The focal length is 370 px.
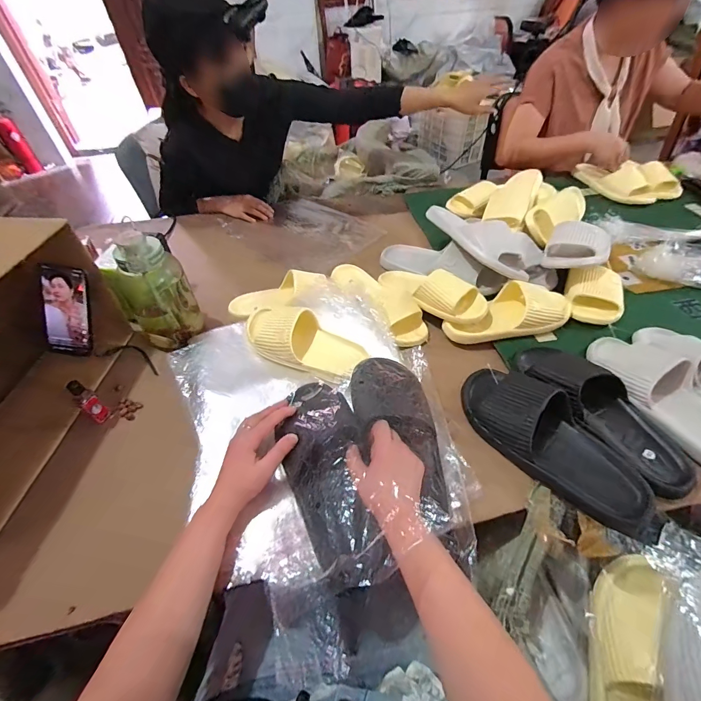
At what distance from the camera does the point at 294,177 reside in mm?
1188

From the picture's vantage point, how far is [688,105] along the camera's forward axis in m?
1.174

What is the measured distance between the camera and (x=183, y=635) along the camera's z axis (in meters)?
0.407

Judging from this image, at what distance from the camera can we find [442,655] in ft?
1.229

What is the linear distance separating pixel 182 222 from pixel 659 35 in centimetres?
137.0

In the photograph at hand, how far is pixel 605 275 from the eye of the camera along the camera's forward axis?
28.03 inches

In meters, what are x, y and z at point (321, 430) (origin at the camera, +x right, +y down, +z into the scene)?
(-0.038, 0.107, 0.503)

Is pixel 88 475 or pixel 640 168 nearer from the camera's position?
pixel 88 475

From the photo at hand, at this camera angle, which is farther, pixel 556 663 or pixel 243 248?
pixel 243 248

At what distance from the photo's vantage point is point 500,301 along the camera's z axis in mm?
696

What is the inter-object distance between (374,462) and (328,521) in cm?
10.7

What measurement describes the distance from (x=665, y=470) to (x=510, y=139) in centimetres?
106.8

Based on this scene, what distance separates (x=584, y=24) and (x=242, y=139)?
1.013 m

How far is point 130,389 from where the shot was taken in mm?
681

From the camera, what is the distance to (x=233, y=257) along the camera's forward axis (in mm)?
1064

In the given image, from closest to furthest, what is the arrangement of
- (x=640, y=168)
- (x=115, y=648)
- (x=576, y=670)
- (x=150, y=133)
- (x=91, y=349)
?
1. (x=115, y=648)
2. (x=576, y=670)
3. (x=91, y=349)
4. (x=640, y=168)
5. (x=150, y=133)

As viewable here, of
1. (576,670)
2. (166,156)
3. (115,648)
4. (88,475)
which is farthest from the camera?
(166,156)

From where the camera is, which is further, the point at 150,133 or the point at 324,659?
the point at 150,133

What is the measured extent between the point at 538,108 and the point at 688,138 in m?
1.019

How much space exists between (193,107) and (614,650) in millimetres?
1240

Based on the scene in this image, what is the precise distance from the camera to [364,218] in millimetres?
1016

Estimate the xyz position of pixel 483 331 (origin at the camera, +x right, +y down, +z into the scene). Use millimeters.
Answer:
(251, -38, 690)

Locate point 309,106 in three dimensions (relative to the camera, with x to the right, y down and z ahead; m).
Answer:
(-0.116, -0.696, 1.027)
